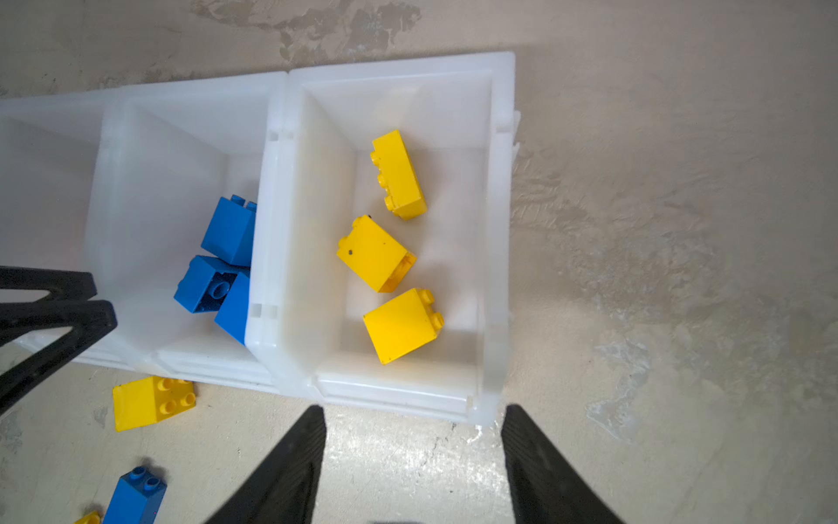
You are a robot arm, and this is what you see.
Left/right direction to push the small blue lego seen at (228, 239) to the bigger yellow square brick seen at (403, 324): right.
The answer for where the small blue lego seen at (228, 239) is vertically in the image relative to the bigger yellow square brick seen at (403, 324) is up.
